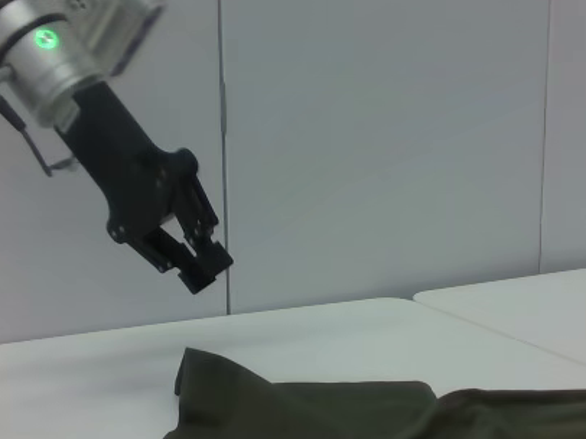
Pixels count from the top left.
Operator: The spot at pixel x=113, y=301 vs the spot at pixel x=550, y=221: is the first one farther from the camera?
Robot: No.
Operator: I'm wondering how far the spot at pixel x=246, y=309 is from the pale panelled wall located at x=377, y=80. Report lengths in inches. Digits only.
Robot: 10.8
Operator: The spot at pixel x=426, y=201 from the spot at pixel x=514, y=230, distance in inches? Digits only.
Robot: 5.1
Operator: Is the pale panelled wall located at x=377, y=80 nearer than 20 inches to the camera or not?
Robot: No.
Operator: Where along the depth axis is the spot at pixel x=426, y=201, counting from the camera in inches? Digits only.
Robot: 38.0
